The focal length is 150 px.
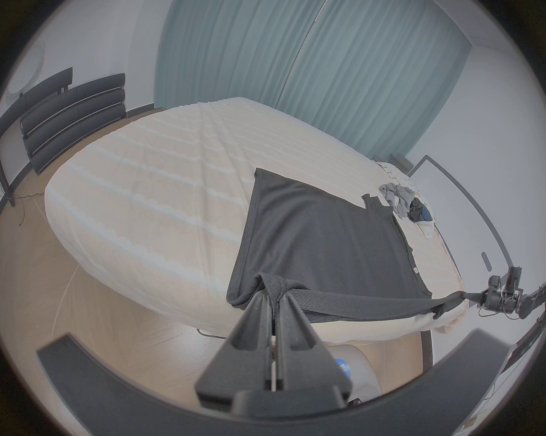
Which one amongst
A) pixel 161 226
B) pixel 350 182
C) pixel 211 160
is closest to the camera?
pixel 161 226

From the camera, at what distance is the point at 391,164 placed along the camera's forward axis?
3.886 feet

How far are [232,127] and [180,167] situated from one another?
1.109ft

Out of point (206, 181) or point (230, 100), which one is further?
point (230, 100)

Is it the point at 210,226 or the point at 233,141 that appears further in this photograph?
the point at 233,141

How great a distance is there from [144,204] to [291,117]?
1.29 metres

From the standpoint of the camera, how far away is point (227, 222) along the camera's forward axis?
23.8cm

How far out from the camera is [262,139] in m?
0.52

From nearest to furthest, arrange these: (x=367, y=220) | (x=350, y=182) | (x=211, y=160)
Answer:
(x=211, y=160) → (x=367, y=220) → (x=350, y=182)

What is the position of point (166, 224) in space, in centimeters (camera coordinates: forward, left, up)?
(19.2, 15.8, -0.9)

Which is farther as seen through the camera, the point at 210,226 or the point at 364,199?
the point at 364,199

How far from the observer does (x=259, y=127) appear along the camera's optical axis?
1.995 feet

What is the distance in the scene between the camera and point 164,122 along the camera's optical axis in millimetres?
372

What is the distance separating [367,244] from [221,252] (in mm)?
350

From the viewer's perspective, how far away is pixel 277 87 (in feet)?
3.86

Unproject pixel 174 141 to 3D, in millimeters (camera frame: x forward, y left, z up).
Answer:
(324, 263, 207)

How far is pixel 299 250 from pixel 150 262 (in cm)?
22.8

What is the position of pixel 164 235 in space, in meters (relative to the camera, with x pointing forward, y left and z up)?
(0.182, 0.155, -0.024)

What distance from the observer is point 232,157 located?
0.36 metres

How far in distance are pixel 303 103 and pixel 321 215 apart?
59.34 inches

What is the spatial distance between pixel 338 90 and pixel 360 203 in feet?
4.63

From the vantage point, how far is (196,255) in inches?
7.28

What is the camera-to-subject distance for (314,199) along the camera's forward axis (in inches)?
14.32
